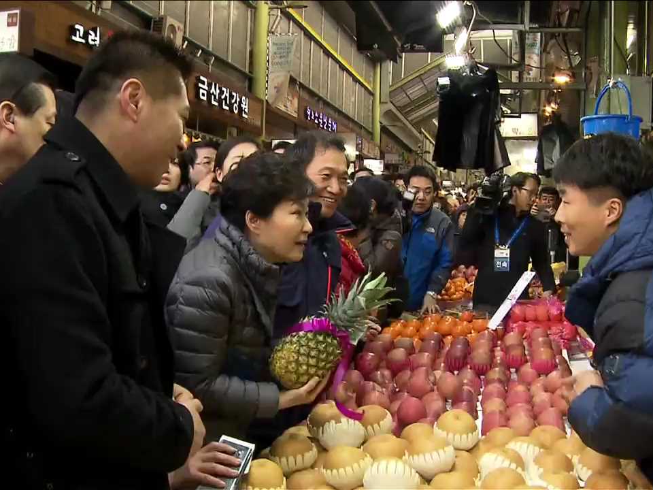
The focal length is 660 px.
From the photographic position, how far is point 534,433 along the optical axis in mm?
2047

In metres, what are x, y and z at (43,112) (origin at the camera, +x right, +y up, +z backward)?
(-0.95, 0.44, -2.27)

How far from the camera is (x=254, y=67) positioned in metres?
12.1

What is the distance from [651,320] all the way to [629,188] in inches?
17.0

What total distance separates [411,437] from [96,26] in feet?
20.6

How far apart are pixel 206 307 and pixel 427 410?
3.04 feet

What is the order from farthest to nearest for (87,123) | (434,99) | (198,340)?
1. (434,99)
2. (198,340)
3. (87,123)

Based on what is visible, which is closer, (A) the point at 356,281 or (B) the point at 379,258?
(A) the point at 356,281

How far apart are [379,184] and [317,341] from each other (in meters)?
2.29

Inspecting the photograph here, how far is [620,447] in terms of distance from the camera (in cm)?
154

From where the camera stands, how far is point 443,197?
40.2 feet

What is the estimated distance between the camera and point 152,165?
142 cm

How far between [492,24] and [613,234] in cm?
426

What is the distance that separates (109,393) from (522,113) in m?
11.4

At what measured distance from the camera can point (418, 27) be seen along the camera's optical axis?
4.72 metres

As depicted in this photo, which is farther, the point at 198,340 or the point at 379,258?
the point at 379,258

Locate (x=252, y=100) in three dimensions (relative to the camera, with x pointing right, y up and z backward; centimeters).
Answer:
(-128, 252, -1157)

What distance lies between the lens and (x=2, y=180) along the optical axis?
211 centimetres

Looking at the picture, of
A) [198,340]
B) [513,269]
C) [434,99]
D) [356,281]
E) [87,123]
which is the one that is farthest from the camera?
[434,99]

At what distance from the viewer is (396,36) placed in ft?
15.9

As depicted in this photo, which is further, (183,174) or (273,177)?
(183,174)

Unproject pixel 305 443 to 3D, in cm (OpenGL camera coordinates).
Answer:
(-6, -57, -189)

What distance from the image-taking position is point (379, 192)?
4030 mm
